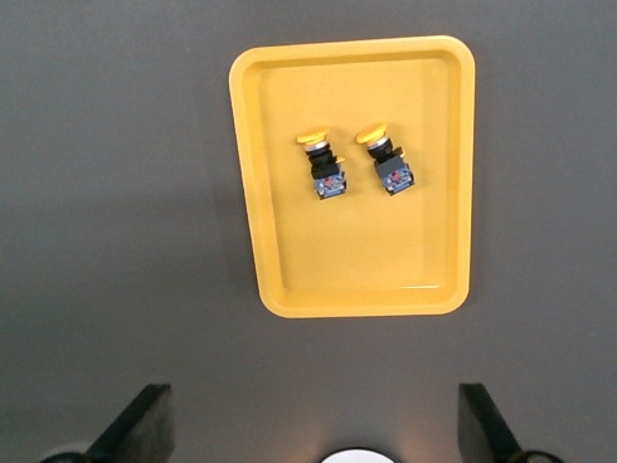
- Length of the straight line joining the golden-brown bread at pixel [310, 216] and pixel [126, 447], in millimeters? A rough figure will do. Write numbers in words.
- Golden-brown bread not visible
